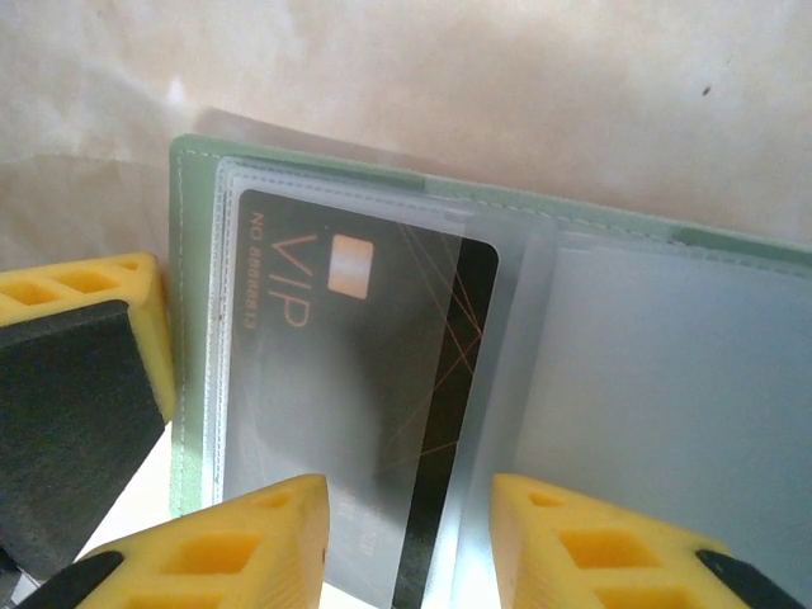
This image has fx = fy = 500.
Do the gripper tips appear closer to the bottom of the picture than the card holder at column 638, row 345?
yes
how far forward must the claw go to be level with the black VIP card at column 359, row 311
~21 mm
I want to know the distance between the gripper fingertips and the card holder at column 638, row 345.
~49 mm
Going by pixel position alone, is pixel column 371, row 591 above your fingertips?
no
